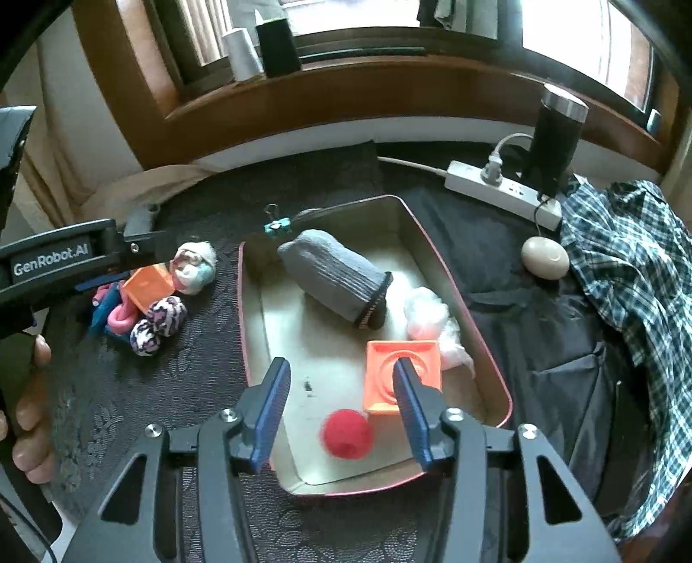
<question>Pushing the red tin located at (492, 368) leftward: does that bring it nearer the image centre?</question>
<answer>yes</answer>
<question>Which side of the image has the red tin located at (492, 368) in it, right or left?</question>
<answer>right</answer>
